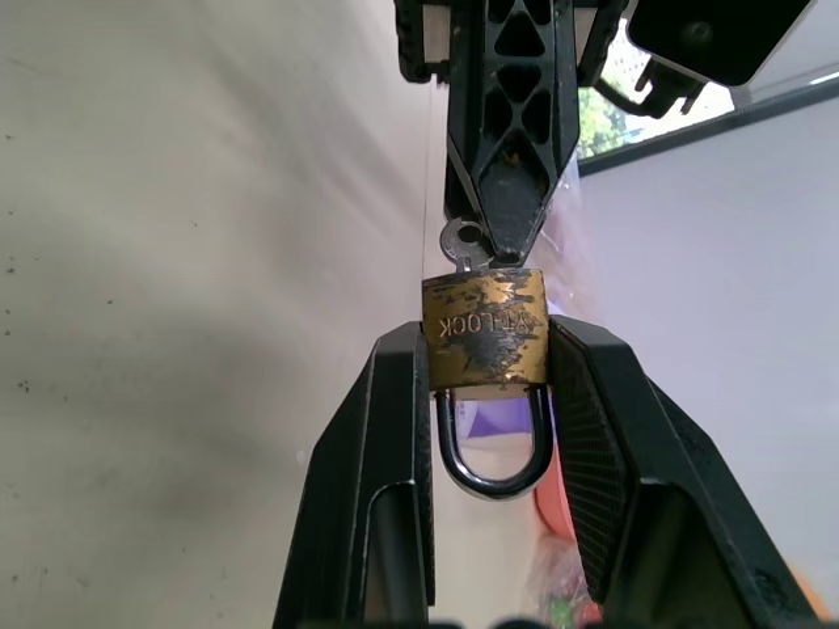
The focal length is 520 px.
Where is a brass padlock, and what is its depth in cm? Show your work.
Position in the image: (485, 317)
Edges: (484, 270), (493, 498)
Apparent size = √((493 − 484)² + (498 − 270)²) = 228 px
Physical size ≈ 4.1 cm
Distance from the camera = focal length × physical size / apparent size = 520 × 4.1 / 228 = 9.4 cm
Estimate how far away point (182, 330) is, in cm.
18.2
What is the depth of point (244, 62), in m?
0.248
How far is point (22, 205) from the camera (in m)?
0.144
